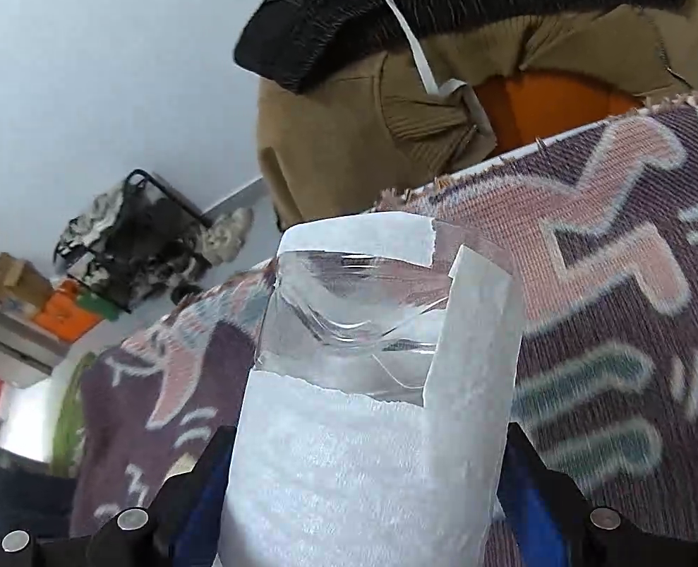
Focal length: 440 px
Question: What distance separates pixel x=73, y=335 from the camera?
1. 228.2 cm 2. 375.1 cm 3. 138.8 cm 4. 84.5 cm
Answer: 1

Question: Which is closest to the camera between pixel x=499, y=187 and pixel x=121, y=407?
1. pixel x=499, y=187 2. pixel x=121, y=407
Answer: 1

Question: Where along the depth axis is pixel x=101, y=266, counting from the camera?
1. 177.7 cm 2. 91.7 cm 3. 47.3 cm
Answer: 1

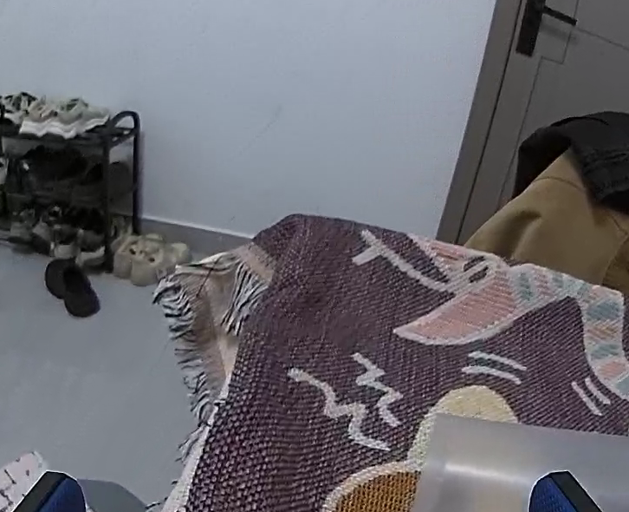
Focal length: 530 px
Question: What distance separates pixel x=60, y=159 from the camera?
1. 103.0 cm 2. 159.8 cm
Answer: 2

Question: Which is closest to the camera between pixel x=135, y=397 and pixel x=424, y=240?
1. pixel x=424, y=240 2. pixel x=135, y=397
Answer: 1

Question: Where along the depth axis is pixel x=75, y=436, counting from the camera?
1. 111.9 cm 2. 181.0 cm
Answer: 1

